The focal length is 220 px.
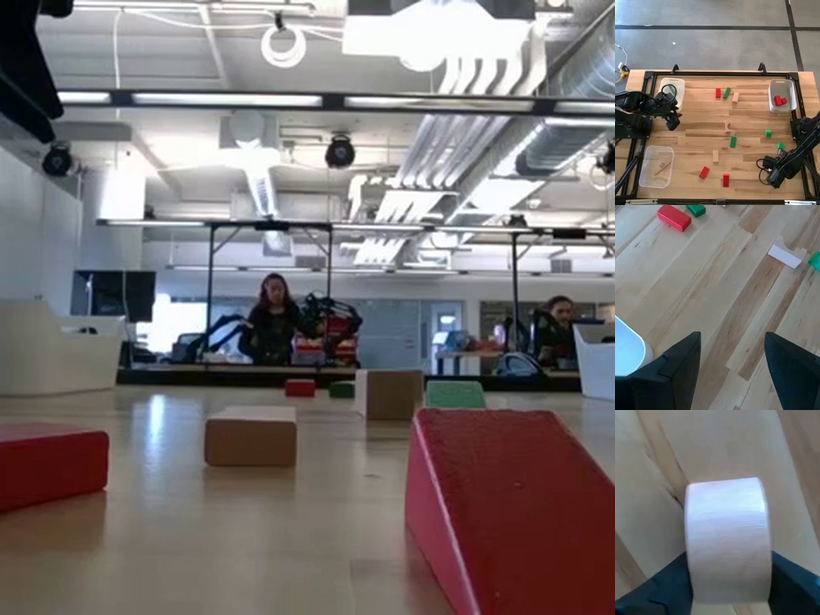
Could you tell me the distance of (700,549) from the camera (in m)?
0.08

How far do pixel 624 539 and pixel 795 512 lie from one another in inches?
3.41

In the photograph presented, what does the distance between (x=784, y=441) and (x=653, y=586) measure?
0.08 m

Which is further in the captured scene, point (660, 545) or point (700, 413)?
point (660, 545)

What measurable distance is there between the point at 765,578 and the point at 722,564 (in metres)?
0.02

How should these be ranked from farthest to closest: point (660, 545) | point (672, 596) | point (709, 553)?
point (660, 545)
point (709, 553)
point (672, 596)

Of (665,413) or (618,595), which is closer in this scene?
(665,413)

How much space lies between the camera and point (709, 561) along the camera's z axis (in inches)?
3.33

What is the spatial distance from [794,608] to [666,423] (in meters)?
0.09

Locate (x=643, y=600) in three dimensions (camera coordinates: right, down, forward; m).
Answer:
(-0.020, 0.024, 0.058)

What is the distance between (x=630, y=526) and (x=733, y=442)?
64 millimetres

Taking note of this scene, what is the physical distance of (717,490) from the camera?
0.09 metres

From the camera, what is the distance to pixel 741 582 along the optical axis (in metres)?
0.09

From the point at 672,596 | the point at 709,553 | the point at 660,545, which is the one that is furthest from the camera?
the point at 660,545

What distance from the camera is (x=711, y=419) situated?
0.09 metres

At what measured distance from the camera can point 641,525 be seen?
110 millimetres

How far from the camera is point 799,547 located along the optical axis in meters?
0.11

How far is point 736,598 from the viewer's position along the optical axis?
0.298ft

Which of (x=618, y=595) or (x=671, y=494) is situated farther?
(x=618, y=595)

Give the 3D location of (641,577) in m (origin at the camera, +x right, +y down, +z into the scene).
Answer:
(-0.042, 0.037, 0.121)

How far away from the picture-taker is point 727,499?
0.294 ft

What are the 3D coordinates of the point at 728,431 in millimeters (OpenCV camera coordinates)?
(5, -34, 95)
